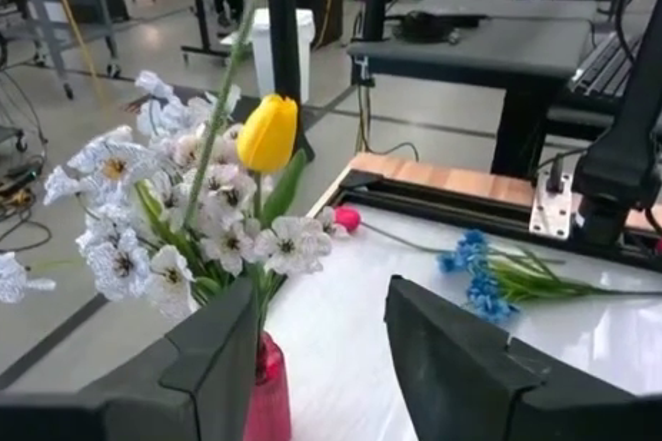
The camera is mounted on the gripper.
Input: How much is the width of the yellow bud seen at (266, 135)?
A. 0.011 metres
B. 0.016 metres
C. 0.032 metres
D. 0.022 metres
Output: C
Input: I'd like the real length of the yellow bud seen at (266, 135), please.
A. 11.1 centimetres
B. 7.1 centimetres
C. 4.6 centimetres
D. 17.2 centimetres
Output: C
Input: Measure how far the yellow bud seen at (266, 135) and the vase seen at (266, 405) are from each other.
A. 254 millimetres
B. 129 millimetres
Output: A
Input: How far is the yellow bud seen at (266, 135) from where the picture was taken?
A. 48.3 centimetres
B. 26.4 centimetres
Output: B
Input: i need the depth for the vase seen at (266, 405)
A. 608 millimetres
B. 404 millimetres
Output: B
